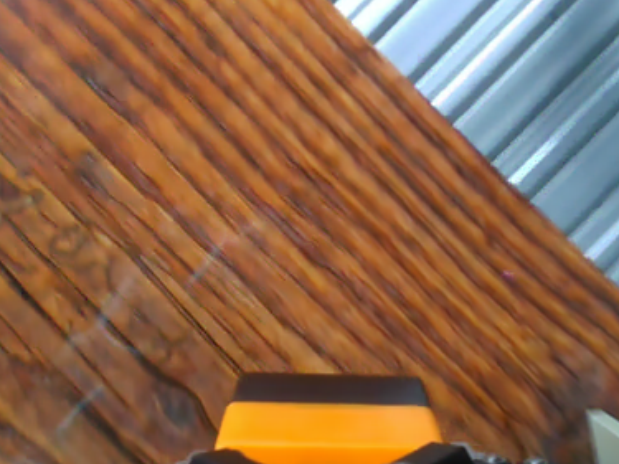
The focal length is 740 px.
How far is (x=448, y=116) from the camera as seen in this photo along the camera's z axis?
524mm

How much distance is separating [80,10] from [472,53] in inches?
10.61

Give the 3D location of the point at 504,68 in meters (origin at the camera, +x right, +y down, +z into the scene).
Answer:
(0.138, -0.115, 0.524)

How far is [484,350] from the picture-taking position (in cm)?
53.1

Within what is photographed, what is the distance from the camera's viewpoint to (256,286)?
52.5cm

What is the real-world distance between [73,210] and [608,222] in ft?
1.24

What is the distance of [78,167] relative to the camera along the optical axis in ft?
1.70

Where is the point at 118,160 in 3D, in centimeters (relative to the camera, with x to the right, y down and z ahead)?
(-13.1, -4.8, 51.9)

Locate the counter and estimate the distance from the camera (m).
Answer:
[108, 205], 0.520 m

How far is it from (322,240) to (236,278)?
66mm

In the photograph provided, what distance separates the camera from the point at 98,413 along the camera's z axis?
0.53 meters

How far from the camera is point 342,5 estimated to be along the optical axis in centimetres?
51.9

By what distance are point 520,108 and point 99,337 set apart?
1.103 ft

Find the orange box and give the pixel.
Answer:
[329, 428]

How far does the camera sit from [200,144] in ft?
1.71

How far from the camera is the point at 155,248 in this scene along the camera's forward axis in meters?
0.52
